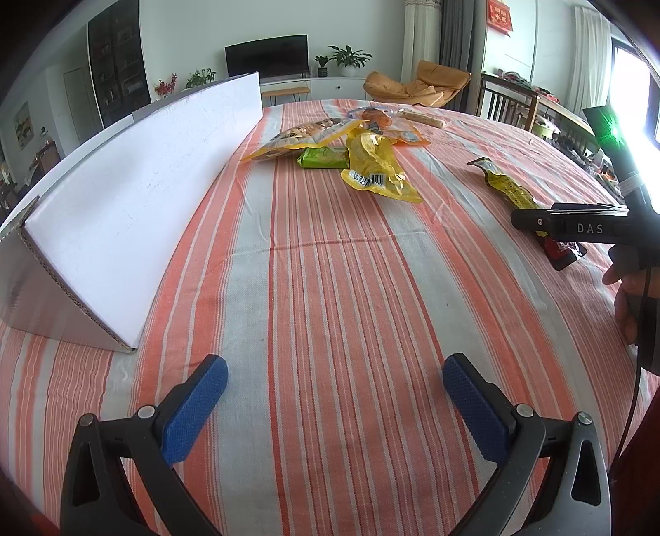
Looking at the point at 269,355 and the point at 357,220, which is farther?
the point at 357,220

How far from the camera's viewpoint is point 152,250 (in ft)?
0.441

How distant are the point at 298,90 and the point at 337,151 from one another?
2443mm

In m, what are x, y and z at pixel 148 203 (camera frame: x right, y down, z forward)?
(-0.119, -0.052, 0.125)

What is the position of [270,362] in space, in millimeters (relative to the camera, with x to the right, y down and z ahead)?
(-29, 37, 113)

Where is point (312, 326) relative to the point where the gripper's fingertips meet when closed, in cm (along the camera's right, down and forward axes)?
(-1.0, -1.3, -0.5)

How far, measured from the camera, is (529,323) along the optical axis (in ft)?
0.397

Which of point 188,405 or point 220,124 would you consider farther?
point 220,124

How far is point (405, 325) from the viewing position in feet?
0.408

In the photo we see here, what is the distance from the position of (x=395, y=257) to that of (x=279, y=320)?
8.0 centimetres

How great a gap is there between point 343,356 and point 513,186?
0.246 m

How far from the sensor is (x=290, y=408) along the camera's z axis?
0.099 metres

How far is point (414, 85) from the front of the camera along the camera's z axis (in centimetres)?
157.0

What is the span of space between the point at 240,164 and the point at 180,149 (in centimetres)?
10.7

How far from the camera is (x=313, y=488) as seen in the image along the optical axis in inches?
3.01

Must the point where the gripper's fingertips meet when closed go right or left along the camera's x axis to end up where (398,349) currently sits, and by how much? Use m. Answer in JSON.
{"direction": "right", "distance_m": 0.031}

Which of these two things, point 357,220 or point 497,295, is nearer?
point 497,295

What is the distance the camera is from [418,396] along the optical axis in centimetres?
10.1

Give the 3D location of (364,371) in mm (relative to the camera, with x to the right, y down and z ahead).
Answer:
(14, 40, 110)

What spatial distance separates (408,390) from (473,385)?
3.3 cm

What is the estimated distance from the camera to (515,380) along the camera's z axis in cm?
10.0

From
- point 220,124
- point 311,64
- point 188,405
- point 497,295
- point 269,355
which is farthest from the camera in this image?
point 311,64

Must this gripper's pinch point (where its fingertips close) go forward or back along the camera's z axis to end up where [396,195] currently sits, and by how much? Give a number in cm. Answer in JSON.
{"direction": "forward", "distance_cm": 4.9}

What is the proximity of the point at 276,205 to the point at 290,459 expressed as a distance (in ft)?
0.578

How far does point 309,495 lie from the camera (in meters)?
0.074

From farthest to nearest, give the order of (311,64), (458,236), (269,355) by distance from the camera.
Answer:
1. (311,64)
2. (458,236)
3. (269,355)

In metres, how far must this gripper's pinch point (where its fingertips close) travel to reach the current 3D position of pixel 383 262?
0.061
